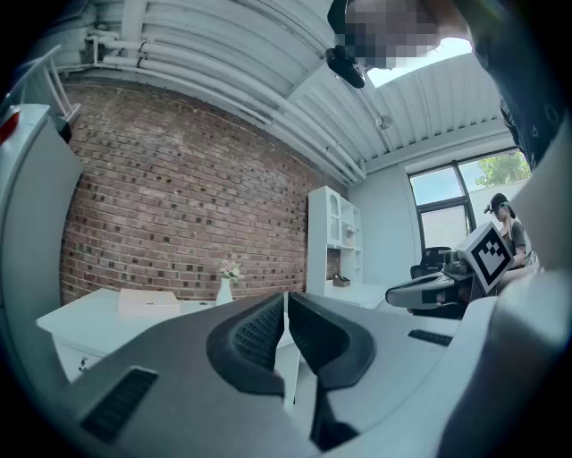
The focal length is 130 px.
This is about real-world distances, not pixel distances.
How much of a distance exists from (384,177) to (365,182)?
1.201 ft

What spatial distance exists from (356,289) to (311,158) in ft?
6.54

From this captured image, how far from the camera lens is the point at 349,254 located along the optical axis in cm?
185.7

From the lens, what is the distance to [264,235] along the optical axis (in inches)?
50.74

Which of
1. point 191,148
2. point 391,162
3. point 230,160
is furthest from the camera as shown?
point 391,162

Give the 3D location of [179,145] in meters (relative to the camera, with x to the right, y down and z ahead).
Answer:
(-0.900, -0.695, 0.863)

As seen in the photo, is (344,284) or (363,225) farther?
(363,225)

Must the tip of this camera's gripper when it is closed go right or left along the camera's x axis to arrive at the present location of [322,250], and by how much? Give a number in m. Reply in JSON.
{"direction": "right", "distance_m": 0.377}

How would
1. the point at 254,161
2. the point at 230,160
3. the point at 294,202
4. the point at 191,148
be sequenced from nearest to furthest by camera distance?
1. the point at 191,148
2. the point at 230,160
3. the point at 254,161
4. the point at 294,202

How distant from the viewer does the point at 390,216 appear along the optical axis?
189.9 cm

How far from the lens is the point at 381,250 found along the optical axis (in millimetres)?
1897

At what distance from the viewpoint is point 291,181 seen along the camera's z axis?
164.7 centimetres

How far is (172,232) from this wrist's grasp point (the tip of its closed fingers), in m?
1.07

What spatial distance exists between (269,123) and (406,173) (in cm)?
230.8

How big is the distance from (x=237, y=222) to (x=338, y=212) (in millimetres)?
1165

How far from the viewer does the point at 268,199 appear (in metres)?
1.38

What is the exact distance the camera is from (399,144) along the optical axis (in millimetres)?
1767

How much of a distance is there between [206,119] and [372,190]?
106.72 inches

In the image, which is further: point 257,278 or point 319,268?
point 319,268

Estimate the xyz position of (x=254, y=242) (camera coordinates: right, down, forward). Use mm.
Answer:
(-286, 143, 1207)

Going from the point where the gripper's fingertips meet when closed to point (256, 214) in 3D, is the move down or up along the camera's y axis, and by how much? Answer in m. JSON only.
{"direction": "up", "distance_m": 0.178}

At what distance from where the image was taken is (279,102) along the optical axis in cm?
113.4

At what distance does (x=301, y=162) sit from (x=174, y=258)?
73.81 inches

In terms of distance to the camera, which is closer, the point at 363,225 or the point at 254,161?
the point at 254,161

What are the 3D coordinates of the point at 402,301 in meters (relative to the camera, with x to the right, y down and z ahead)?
(0.171, 0.108, 0.146)

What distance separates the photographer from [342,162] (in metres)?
2.07

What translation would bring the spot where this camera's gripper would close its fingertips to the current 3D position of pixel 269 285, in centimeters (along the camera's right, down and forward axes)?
(-16.3, 51.1, 112.3)
